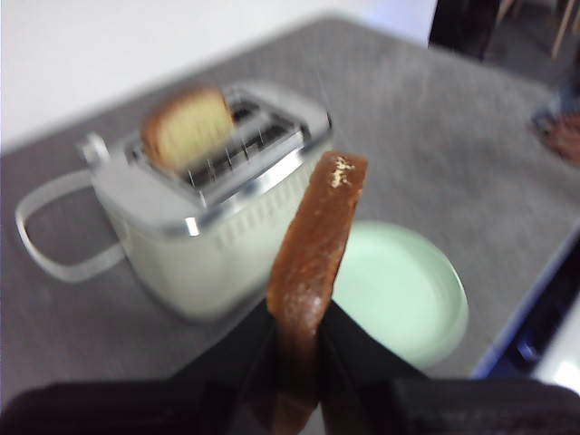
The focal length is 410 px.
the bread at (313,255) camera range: 10.6 centimeters
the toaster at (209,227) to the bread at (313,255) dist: 27.1 centimeters
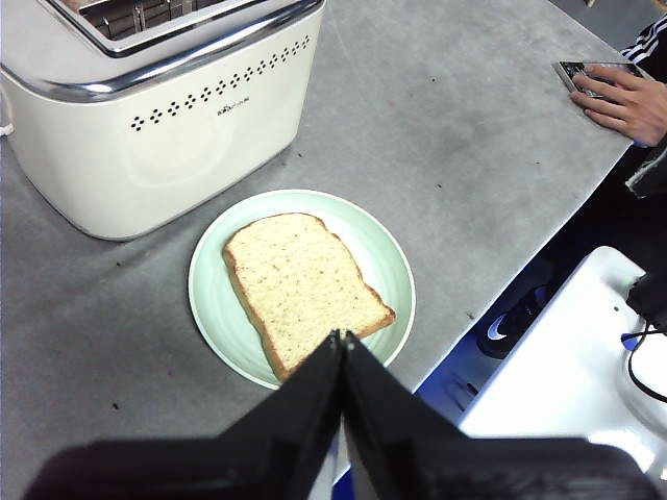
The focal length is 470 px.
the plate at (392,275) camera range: 45.4 centimeters
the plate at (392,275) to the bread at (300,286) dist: 9.2 centimeters
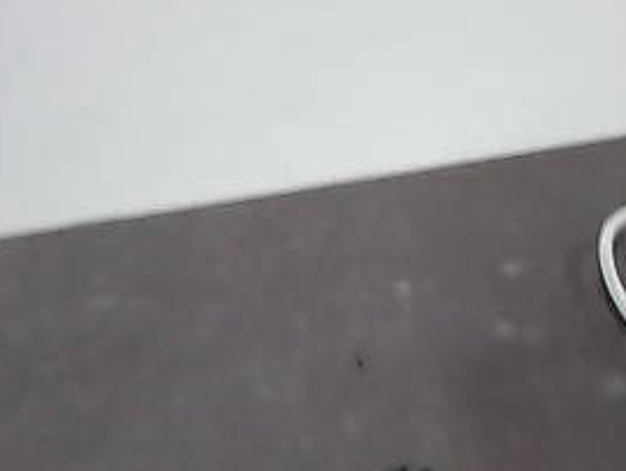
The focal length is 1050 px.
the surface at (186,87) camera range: 76.0 centimeters
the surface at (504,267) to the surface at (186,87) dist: 28.0 centimeters
